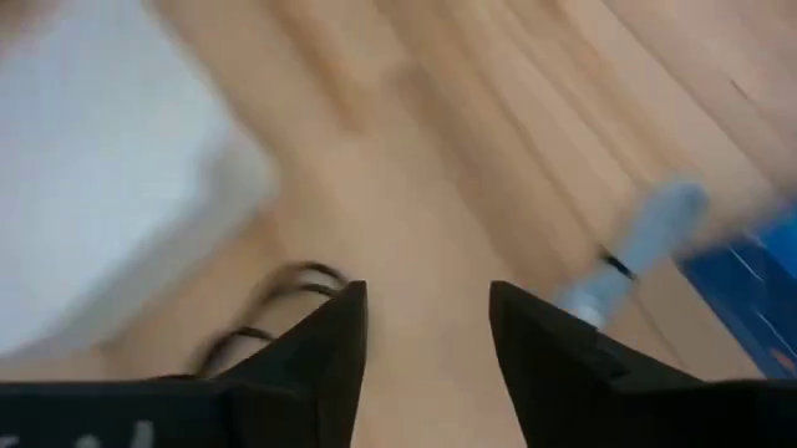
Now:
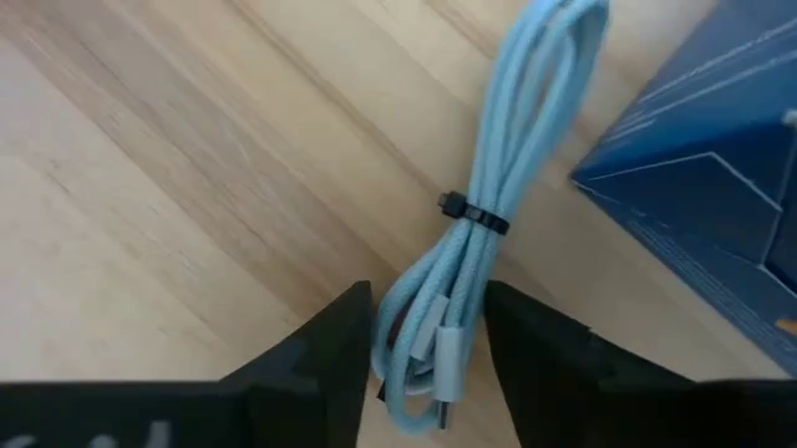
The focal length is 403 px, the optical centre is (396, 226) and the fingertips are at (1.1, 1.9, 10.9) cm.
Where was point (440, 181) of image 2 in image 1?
[598, 234]
